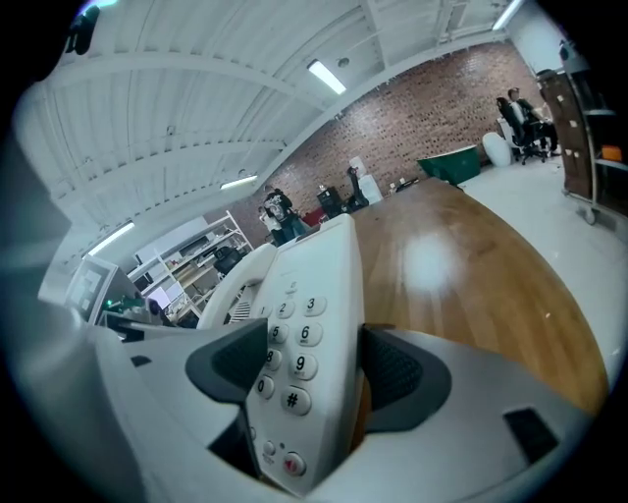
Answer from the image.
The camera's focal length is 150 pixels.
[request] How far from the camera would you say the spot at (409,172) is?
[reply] 2.62 m
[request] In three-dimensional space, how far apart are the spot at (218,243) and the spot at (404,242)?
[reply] 3.96 m
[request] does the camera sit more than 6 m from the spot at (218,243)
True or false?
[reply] false
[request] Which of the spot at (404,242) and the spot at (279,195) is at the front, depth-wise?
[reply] the spot at (404,242)
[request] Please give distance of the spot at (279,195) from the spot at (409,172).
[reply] 2.73 m
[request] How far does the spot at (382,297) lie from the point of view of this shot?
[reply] 0.19 m
